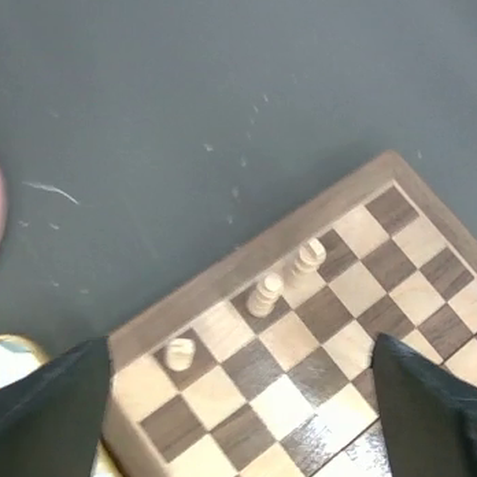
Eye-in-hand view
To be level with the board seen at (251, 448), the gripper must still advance 5.1 centimetres.
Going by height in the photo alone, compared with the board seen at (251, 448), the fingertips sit higher.
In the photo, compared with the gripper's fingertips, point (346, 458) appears lower.
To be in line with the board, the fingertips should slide 0.8 centimetres to the right.
